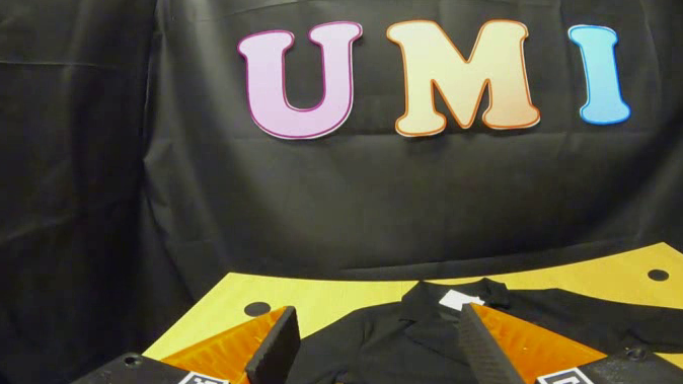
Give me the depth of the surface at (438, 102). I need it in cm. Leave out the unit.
62.4
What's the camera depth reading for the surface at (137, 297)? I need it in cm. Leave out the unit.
74.1
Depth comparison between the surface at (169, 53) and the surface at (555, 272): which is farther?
surface at (169, 53)
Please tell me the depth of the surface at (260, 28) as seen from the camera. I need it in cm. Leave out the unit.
66.9
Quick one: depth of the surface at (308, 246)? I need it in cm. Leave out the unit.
77.3
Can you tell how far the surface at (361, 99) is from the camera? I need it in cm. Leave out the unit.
65.5
